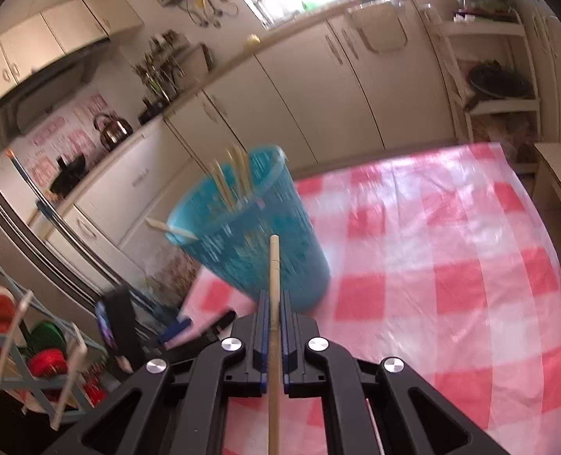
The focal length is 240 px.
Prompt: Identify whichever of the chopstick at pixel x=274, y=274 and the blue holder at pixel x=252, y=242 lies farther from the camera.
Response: blue holder

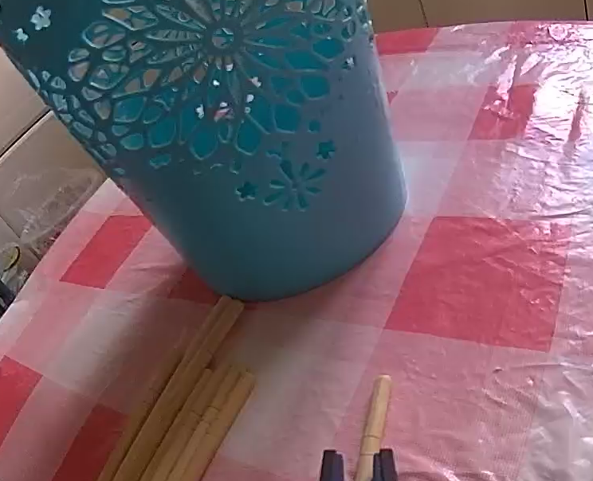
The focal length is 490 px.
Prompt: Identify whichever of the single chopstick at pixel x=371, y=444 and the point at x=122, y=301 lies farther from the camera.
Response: point at x=122, y=301

